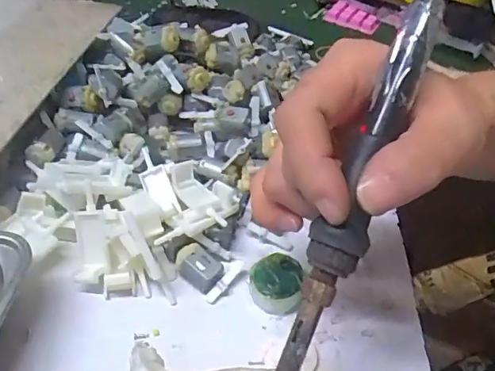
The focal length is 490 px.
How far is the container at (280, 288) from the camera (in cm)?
29.2
